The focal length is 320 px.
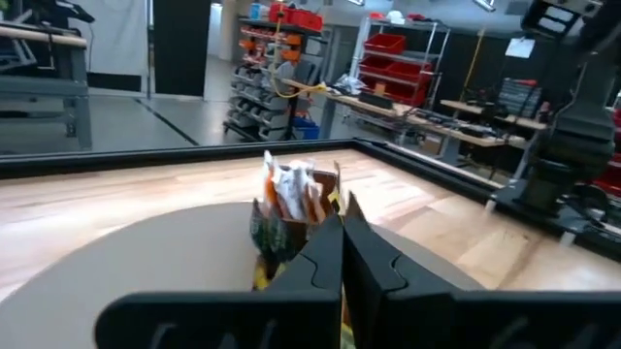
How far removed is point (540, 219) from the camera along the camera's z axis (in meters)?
0.46

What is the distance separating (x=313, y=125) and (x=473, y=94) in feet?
6.50

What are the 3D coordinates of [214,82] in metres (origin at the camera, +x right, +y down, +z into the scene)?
(-1.398, -1.343, 4.459)

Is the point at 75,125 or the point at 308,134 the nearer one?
the point at 75,125

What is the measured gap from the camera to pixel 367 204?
0.44 metres

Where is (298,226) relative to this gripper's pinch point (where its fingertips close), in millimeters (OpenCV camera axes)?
(-22, 20, 139)

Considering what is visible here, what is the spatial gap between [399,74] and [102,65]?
12.181 ft

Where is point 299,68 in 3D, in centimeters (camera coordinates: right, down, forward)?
(-11.8, -93.5, 269.3)

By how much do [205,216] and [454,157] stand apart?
81.73 inches

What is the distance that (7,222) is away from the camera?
10.23 inches

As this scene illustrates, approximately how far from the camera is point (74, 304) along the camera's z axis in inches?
7.77

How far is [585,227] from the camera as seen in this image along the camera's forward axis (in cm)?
44.7

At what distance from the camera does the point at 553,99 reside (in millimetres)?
3203

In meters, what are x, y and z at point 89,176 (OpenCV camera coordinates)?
(-0.258, 0.000, 0.359)

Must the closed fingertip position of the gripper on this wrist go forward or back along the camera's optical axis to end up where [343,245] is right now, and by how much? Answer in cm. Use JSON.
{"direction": "back", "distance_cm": 2.6}

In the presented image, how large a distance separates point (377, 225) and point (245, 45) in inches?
123.65

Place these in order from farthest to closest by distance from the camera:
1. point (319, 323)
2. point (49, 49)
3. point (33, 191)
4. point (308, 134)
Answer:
point (308, 134)
point (49, 49)
point (33, 191)
point (319, 323)

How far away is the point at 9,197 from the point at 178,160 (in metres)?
0.18

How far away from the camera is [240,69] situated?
3232 millimetres

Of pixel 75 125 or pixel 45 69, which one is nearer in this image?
pixel 45 69

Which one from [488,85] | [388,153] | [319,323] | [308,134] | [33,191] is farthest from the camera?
[488,85]

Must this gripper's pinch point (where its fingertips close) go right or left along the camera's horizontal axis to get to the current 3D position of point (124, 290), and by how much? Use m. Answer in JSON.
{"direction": "left", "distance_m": 0.141}

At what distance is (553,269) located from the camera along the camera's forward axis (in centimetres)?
36.6

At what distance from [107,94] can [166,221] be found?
14.393 ft

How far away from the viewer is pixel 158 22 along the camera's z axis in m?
3.61

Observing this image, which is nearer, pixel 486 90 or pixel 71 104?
pixel 71 104

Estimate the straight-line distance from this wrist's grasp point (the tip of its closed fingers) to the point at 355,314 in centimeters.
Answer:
3.2
